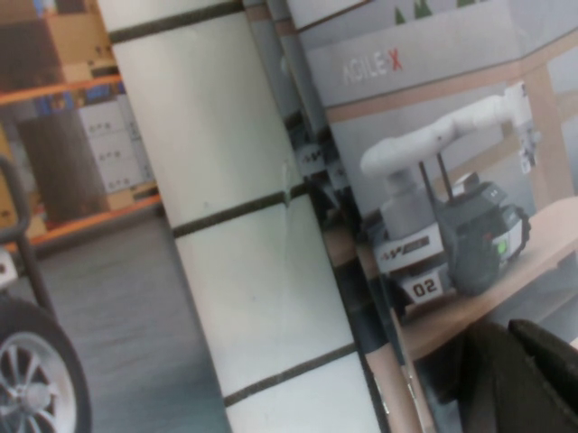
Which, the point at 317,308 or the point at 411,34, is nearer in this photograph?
the point at 411,34

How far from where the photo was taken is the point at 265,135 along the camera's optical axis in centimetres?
11.9

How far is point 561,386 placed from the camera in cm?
8.5

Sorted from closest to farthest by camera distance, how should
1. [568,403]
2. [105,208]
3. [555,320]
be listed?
[568,403] → [105,208] → [555,320]

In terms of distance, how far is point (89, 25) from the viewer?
10.2 cm

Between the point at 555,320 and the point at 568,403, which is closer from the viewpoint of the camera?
the point at 568,403

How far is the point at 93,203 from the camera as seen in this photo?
0.101 meters

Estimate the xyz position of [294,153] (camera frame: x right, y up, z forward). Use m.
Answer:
(0.002, 0.015, 0.120)

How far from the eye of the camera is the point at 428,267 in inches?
4.53

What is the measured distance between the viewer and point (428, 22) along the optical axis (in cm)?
10.4

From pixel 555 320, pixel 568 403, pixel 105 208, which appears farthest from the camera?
pixel 555 320

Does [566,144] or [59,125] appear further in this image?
[566,144]

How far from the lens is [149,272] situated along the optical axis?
10.8 centimetres

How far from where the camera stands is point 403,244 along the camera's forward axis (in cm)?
11.4

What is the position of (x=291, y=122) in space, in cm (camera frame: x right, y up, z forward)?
(0.1, 2.2, 11.8)

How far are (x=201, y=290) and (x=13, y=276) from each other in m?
0.038

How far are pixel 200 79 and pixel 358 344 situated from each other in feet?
0.232

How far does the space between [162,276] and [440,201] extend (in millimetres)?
59

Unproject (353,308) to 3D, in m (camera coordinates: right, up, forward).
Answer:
(0.016, -0.020, 0.128)

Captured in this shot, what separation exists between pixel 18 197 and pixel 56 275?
0.015 metres

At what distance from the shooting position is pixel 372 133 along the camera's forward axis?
0.108 meters

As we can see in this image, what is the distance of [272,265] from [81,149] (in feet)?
0.155
